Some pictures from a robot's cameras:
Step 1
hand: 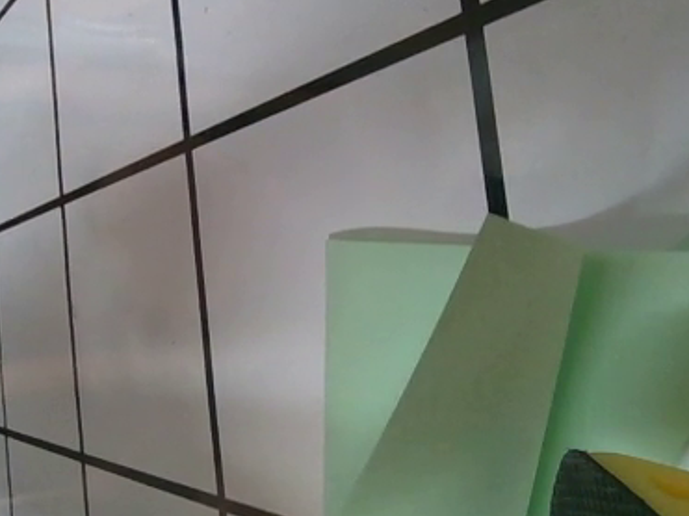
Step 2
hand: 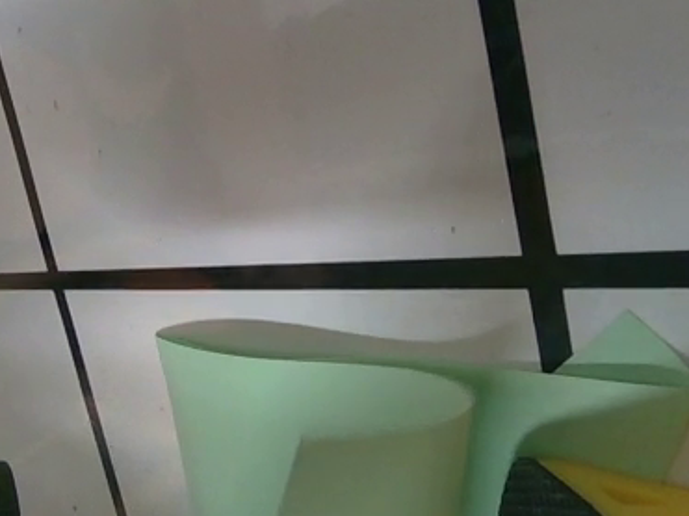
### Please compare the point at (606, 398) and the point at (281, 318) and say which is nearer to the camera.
the point at (606, 398)

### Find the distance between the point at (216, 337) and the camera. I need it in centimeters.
approximately 12.1 centimeters

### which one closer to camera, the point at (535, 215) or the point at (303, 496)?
the point at (535, 215)

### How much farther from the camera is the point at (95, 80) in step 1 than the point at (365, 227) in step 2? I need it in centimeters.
15.1 centimeters

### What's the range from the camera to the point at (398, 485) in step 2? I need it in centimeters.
approximately 10.4 centimeters

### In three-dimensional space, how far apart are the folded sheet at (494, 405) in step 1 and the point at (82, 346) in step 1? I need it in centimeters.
approximately 19.5 centimeters

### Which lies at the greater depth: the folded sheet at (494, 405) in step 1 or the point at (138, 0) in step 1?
the point at (138, 0) in step 1

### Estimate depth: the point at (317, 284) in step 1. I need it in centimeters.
approximately 16.6 centimeters

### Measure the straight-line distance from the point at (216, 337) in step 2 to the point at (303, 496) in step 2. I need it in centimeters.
approximately 2.9 centimeters

